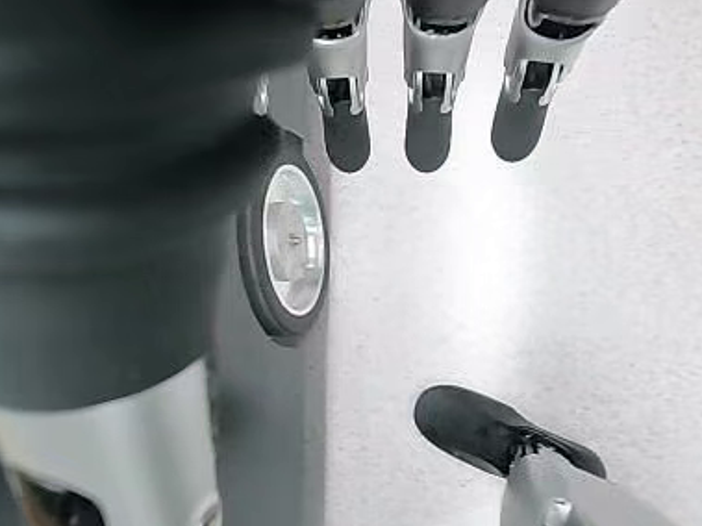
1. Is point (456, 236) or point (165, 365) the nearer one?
point (165, 365)
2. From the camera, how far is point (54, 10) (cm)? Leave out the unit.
4.8
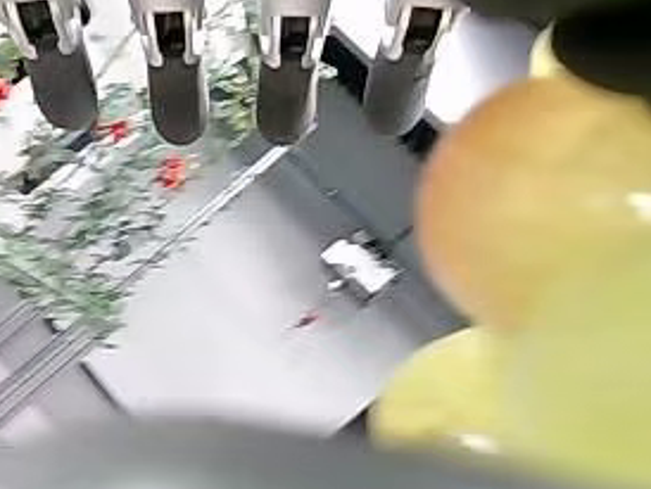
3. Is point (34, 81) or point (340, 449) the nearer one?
point (340, 449)
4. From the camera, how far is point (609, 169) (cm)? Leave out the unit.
10.5
